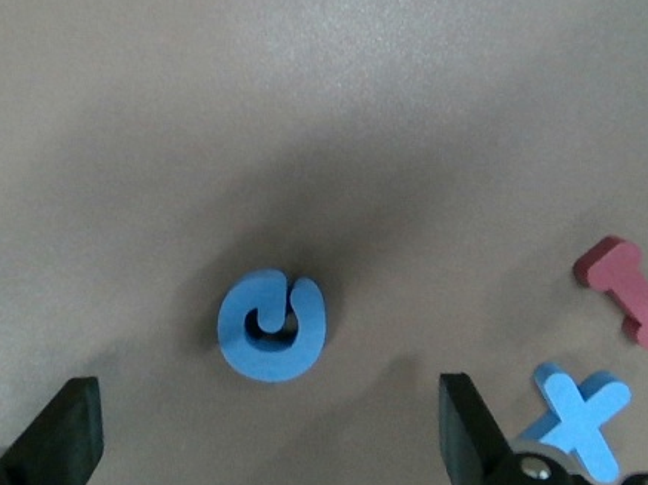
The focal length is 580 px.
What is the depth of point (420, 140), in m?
0.165
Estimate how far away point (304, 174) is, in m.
0.166
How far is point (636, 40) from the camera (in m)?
0.161
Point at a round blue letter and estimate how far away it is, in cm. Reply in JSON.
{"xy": [272, 325], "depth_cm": 16.5}
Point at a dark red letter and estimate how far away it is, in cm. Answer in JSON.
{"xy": [632, 291], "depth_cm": 16.1}
